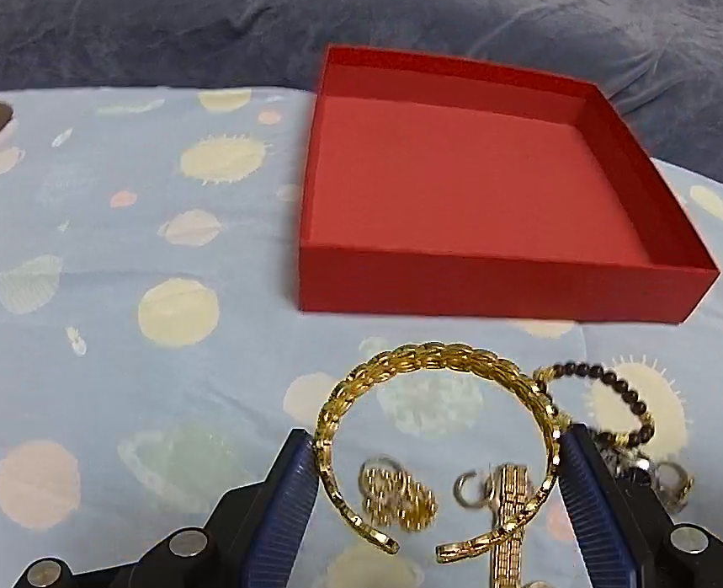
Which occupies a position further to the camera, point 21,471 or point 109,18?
point 109,18

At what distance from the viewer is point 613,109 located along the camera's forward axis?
0.376m

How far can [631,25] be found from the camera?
762 mm

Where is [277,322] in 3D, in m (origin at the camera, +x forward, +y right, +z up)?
(0.266, -0.044, -0.014)

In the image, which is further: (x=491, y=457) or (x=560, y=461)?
(x=491, y=457)

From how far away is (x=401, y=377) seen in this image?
0.825 ft

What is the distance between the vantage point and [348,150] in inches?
14.74

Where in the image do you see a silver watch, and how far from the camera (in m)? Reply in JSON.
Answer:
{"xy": [667, 478], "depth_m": 0.219}

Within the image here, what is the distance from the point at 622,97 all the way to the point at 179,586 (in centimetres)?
92.8

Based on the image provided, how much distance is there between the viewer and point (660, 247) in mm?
314

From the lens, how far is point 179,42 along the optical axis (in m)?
0.768

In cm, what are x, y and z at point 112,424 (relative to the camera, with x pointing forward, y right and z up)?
(21.8, -11.8, -5.9)

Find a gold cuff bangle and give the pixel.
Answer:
(431, 365)

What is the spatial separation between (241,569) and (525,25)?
0.856m

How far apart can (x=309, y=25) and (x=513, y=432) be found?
0.730 meters

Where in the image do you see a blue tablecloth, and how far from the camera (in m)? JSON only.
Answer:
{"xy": [61, 335], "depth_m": 0.246}

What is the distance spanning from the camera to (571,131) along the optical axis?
43.3cm

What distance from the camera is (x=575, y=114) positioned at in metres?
0.431

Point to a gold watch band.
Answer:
(507, 546)

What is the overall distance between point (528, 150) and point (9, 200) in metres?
0.406

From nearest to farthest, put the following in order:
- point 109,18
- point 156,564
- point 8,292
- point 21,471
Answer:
1. point 156,564
2. point 21,471
3. point 8,292
4. point 109,18

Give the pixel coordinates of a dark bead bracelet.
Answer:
[608, 398]
